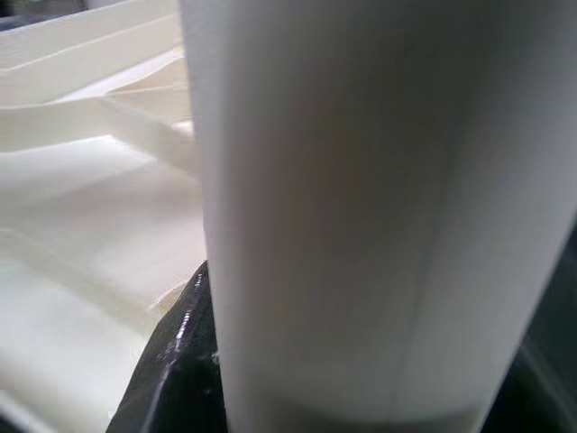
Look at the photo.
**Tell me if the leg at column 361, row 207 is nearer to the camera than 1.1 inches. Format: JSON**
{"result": false}

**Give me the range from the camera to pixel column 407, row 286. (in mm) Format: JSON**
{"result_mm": 51}

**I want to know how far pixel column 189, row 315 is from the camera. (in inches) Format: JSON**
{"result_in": 2.5}

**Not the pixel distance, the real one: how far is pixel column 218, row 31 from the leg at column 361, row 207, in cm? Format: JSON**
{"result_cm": 2.9}

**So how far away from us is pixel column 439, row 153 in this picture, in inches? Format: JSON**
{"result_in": 1.7}

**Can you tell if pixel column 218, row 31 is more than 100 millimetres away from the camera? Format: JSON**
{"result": false}

